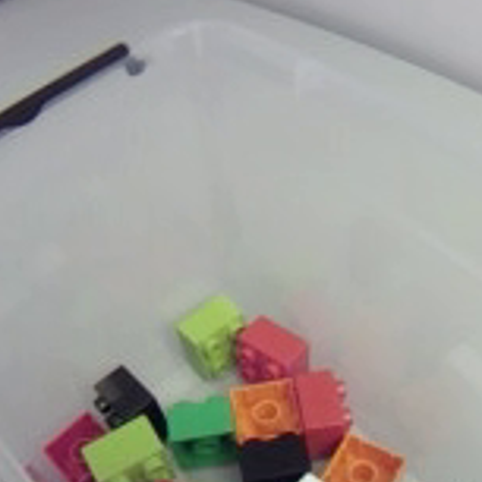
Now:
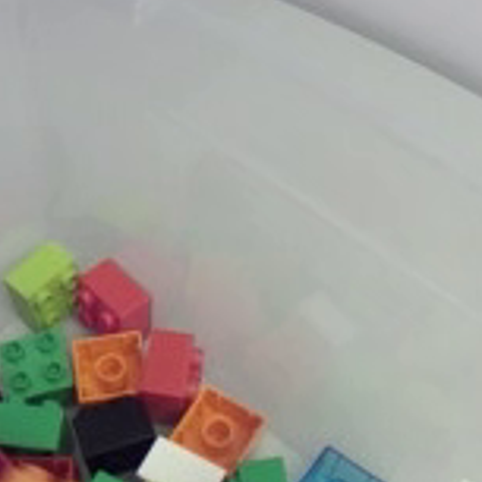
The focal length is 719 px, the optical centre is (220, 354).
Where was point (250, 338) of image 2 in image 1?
[400, 386]
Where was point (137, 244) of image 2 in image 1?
[300, 298]
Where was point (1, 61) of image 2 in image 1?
[178, 126]
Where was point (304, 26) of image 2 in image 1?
[457, 99]
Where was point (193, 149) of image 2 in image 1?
[350, 209]
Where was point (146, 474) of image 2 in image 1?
out of view
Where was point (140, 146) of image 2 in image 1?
[303, 206]
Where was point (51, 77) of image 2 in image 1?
[223, 142]
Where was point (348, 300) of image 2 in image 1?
out of view
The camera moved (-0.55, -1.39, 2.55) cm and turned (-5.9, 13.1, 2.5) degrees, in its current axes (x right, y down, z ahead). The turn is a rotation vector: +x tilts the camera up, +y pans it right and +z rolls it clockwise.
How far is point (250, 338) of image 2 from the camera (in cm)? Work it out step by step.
Match in image 1: (400, 386)
Lens distortion: small
Corrected for the turn = (400, 386) rotated by (5.9, -13.1, -2.5) degrees = (232, 308)
Shift in y = 308 - 338 = -30 px
Pixels from centre = 308 - 354 = -46 px
Depth = (focal length * move down - pixels from centre * move ahead) / shift = (719 * (-1.39) - (-46) * 2.55) / (-30) = (-999.41 - (-117.3)) / (-30) = -882.11 / (-30) = 29.4 cm
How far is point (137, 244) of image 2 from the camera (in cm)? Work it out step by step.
Match in image 1: (300, 298)
Lens distortion: small
Corrected for the turn = (300, 298) rotated by (5.9, -13.1, -2.5) degrees = (131, 222)
Shift in y = 222 - 244 = -22 px
Pixels from centre = 222 - 354 = -132 px
Depth = (focal length * move down - pixels from centre * move ahead) / shift = (719 * (-1.39) - (-132) * 2.55) / (-22) = (-999.41 - (-336.6)) / (-22) = -662.81 / (-22) = 30.1 cm
